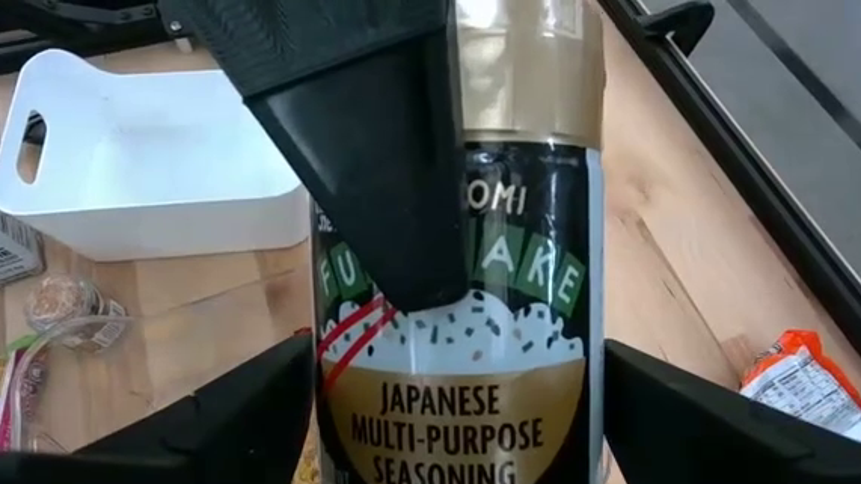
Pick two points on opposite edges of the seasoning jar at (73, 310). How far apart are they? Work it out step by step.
Physical span ≈ 5.9 cm
Edge pixels: (33, 290), (120, 335)
Apparent span = √((120 - 33)² + (335 - 290)²) = 98 px
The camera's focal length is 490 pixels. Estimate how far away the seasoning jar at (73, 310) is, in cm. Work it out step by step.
Depth = focal length × physical span / apparent span = 490 × 5.9 / 98 = 29.5 cm
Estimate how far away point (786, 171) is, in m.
1.565
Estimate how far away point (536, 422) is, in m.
0.078
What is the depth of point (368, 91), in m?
0.064
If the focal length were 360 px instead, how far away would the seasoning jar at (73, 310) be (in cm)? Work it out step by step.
Depth = focal length × physical span / apparent span = 360 × 5.9 / 98 = 21.7 cm
